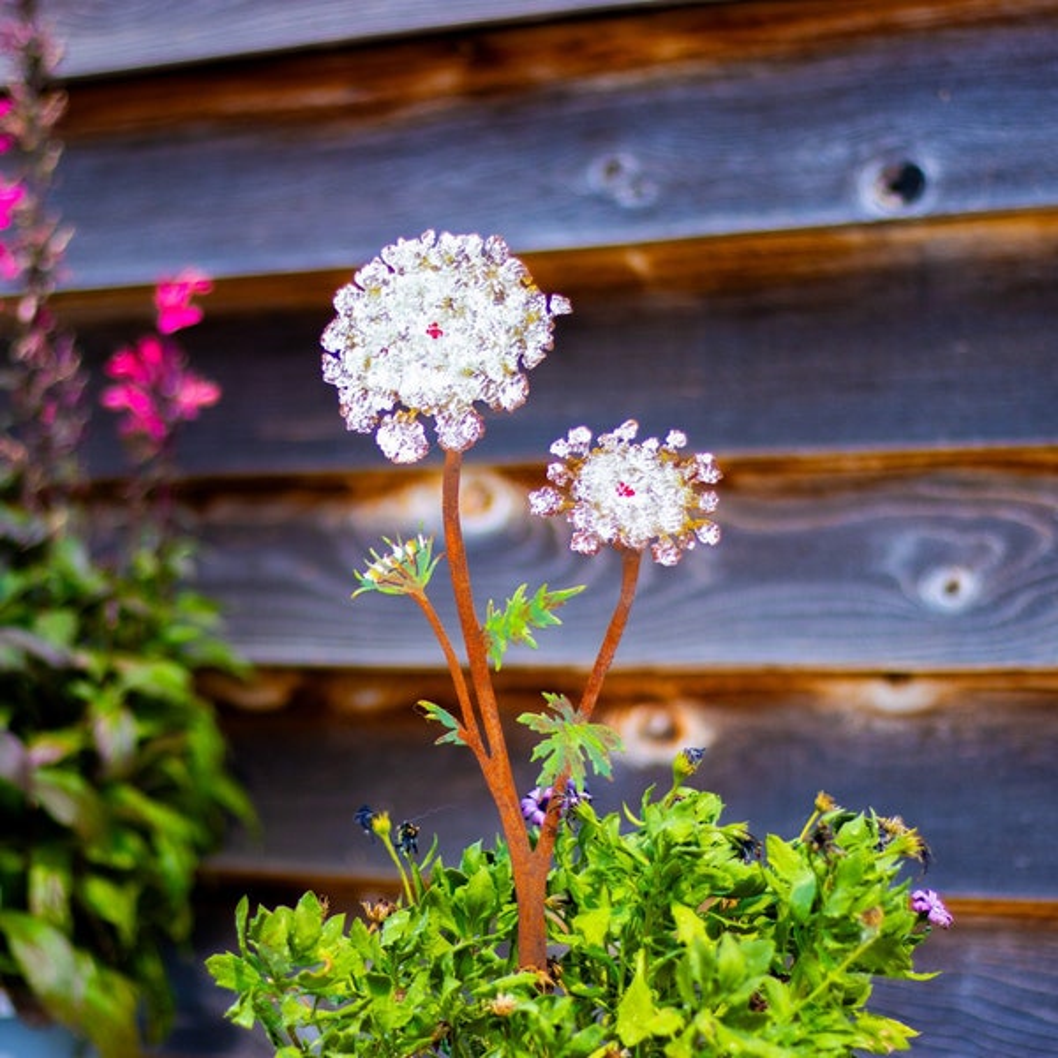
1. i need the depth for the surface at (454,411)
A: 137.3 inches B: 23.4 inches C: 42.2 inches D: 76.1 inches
C
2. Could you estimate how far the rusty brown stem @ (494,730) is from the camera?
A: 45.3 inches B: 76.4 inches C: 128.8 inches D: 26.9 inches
A
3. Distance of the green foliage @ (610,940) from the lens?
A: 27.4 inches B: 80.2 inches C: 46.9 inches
C
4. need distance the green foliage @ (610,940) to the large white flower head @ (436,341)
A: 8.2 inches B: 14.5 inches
B
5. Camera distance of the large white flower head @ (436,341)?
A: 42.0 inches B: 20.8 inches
A
